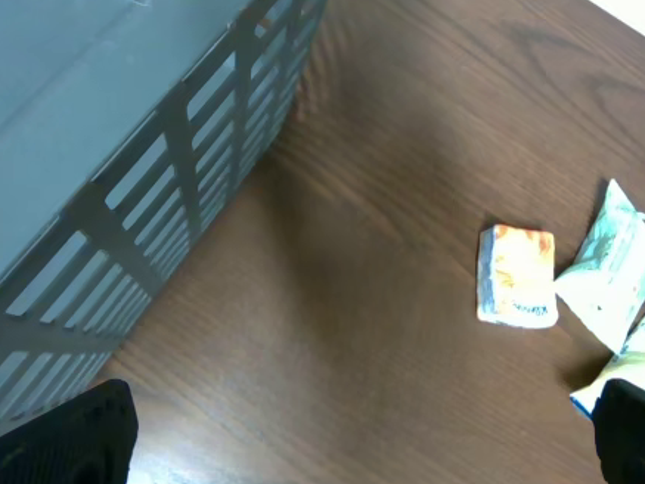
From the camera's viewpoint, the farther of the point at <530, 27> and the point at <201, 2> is the point at <530, 27>.
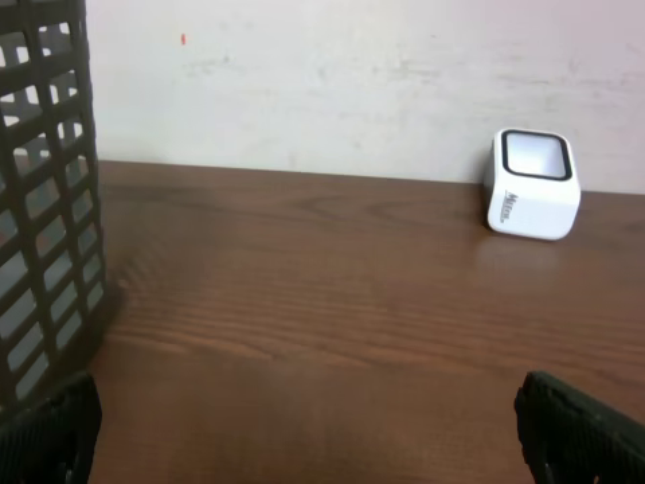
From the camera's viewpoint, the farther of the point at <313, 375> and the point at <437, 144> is the point at <437, 144>.
